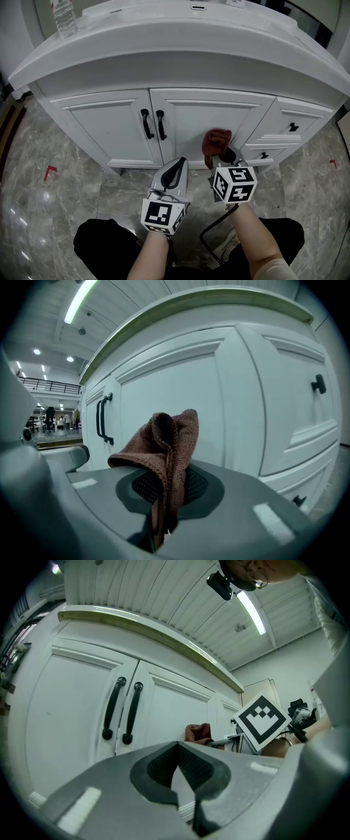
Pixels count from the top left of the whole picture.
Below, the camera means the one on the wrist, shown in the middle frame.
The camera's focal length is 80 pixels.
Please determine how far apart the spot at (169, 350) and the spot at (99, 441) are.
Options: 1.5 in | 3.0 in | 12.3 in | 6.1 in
12.3 in
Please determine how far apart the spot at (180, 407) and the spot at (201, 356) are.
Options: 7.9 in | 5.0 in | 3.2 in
3.2 in
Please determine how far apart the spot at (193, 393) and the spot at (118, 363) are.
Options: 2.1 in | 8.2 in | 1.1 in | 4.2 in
8.2 in
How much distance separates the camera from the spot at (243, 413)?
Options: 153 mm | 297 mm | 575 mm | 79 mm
79 mm
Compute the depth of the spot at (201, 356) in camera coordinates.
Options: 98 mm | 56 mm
98 mm
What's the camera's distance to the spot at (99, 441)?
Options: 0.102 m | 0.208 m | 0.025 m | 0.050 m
0.208 m
